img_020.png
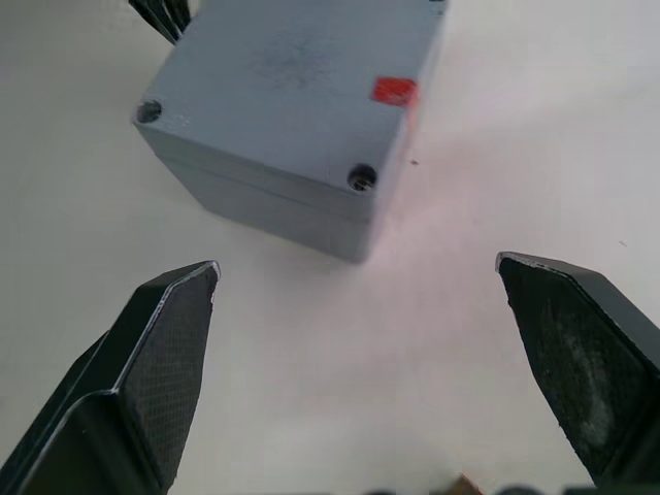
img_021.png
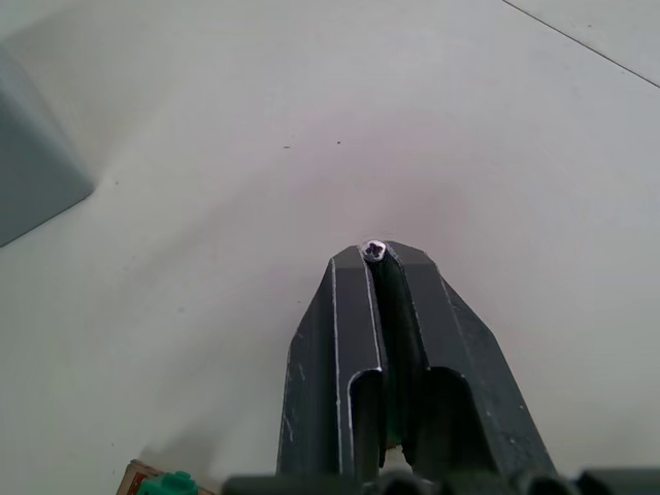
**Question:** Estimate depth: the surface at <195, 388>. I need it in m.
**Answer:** 0.106

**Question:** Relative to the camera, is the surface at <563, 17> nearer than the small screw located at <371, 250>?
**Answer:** nope

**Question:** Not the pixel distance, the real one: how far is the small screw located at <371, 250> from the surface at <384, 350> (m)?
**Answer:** 0.029

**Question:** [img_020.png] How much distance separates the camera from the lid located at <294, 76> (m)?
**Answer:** 0.115

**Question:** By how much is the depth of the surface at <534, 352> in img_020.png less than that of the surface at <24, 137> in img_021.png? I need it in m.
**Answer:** 0.026

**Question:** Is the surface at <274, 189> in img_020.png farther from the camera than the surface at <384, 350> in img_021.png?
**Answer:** yep

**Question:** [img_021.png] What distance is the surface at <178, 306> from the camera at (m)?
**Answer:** 0.117

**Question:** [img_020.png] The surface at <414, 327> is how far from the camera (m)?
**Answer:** 0.149

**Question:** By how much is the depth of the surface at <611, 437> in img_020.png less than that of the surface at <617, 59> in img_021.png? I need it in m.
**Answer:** 0.096

